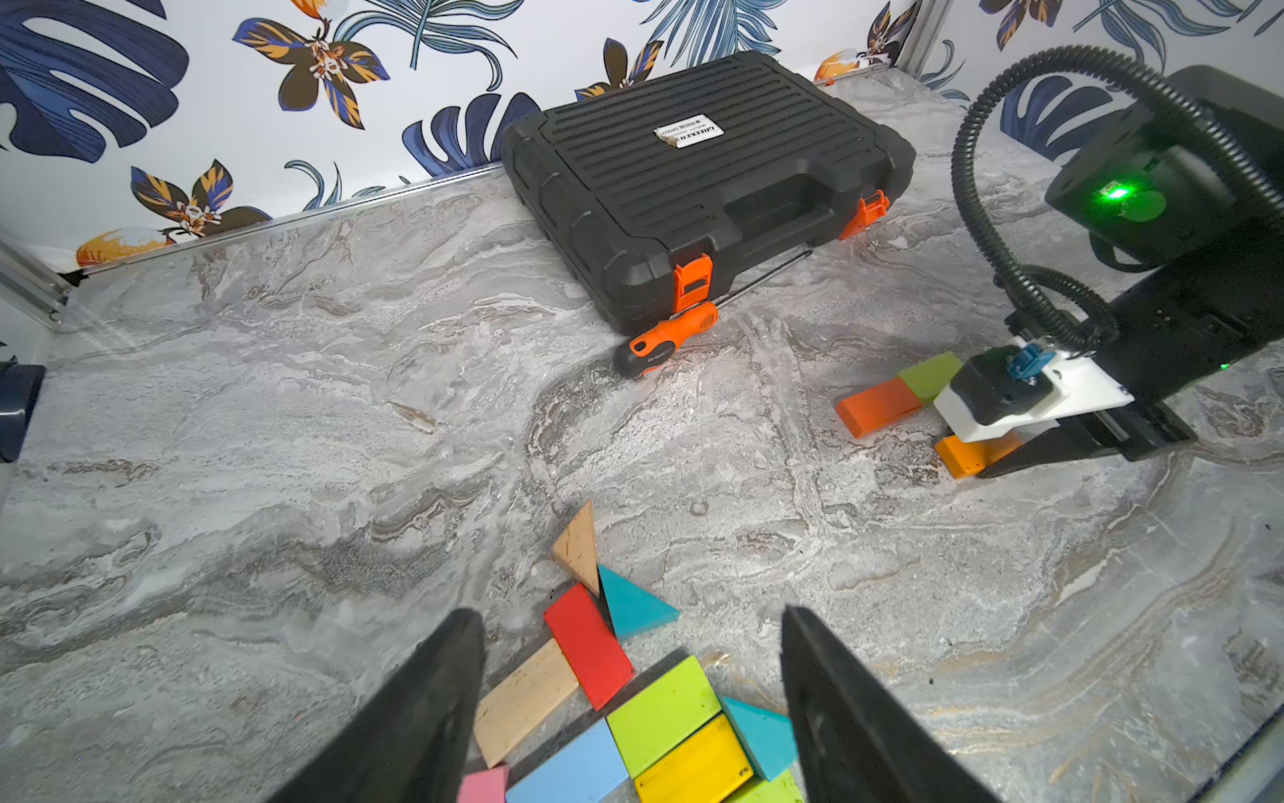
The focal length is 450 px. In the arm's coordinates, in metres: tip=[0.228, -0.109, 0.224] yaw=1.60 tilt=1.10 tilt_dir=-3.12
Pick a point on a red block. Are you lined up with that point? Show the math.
Red block: pixel (590, 648)
Spot straight below the gripper: (628, 696)
Offset right in the image ≈ -0.022 m
Offset up in the image ≈ 0.023 m
Image right, in the arm's axes = (cos(yaw), sin(yaw)) = (cos(1.60), sin(1.60)) = (-0.029, 1.000)
Image up, in the arm's axes = (-sin(yaw), cos(yaw)) = (-1.000, -0.029)
Move = offset right * image right + offset up * image up = -0.022 * (-0.029, 1.000) + 0.023 * (-1.000, -0.029) = (-0.022, -0.023) m
Target = tip + move = (0.228, -0.109) + (-0.022, -0.023) = (0.206, -0.132) m
Distance to move = sqrt((-0.022)^2 + (-0.023)^2) = 0.032 m
Lined up (within 0.02 m)? 0.032 >= 0.02, so no
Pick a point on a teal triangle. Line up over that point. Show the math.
Teal triangle: pixel (639, 611)
Spot straight below the gripper: (628, 696)
Offset right in the image ≈ 0.007 m
Offset up in the image ≈ 0.042 m
Image right, in the arm's axes = (cos(yaw), sin(yaw)) = (cos(1.60), sin(1.60)) = (-0.029, 1.000)
Image up, in the arm's axes = (-sin(yaw), cos(yaw)) = (-1.000, -0.029)
Move = offset right * image right + offset up * image up = 0.007 * (-0.029, 1.000) + 0.042 * (-1.000, -0.029) = (-0.042, 0.006) m
Target = tip + move = (0.228, -0.109) + (-0.042, 0.006) = (0.186, -0.103) m
Distance to move = sqrt((-0.042)^2 + 0.006^2) = 0.042 m
Lined up already (within 0.02 m)? 0.042 >= 0.02, so no
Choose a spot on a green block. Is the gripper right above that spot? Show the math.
Green block: pixel (675, 704)
Spot straight below the gripper: (628, 696)
Offset right in the image ≈ 0.027 m
Offset up in the image ≈ -0.004 m
Image right, in the arm's axes = (cos(yaw), sin(yaw)) = (cos(1.60), sin(1.60)) = (-0.029, 1.000)
Image up, in the arm's axes = (-sin(yaw), cos(yaw)) = (-1.000, -0.029)
Move = offset right * image right + offset up * image up = 0.027 * (-0.029, 1.000) + (-0.004) * (-1.000, -0.029) = (0.003, 0.027) m
Target = tip + move = (0.228, -0.109) + (0.003, 0.027) = (0.231, -0.082) m
Distance to move = sqrt(0.003^2 + 0.027^2) = 0.027 m
Lined up (within 0.02 m)? 0.027 >= 0.02, so no
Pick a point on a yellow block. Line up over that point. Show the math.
Yellow block: pixel (702, 771)
Spot straight below the gripper: (628, 696)
Offset right in the image ≈ 0.040 m
Offset up in the image ≈ -0.032 m
Image right, in the arm's axes = (cos(yaw), sin(yaw)) = (cos(1.60), sin(1.60)) = (-0.029, 1.000)
Image up, in the arm's axes = (-sin(yaw), cos(yaw)) = (-1.000, -0.029)
Move = offset right * image right + offset up * image up = 0.040 * (-0.029, 1.000) + (-0.032) * (-1.000, -0.029) = (0.031, 0.041) m
Target = tip + move = (0.228, -0.109) + (0.031, 0.041) = (0.259, -0.068) m
Distance to move = sqrt(0.031^2 + 0.041^2) = 0.051 m
Lined up already (within 0.02 m)? 0.051 >= 0.02, so no
